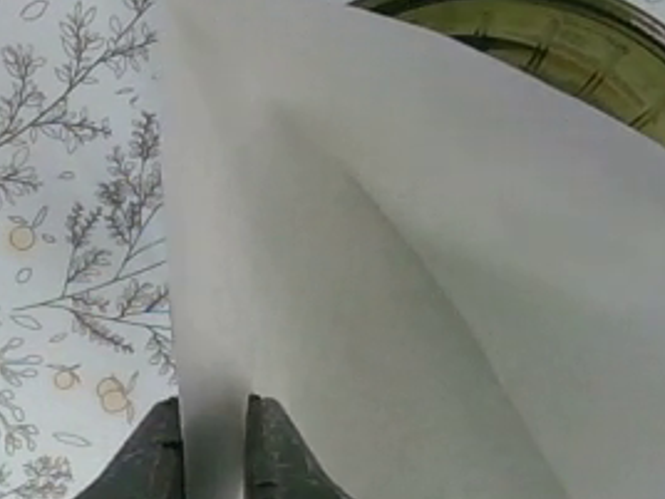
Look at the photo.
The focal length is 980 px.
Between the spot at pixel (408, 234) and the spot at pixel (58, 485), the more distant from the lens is the spot at pixel (58, 485).
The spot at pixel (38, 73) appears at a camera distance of 347 millimetres.
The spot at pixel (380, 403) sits 165 millimetres from the camera.
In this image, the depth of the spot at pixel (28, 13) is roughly 345 millimetres.
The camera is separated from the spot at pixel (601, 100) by 179 millimetres.
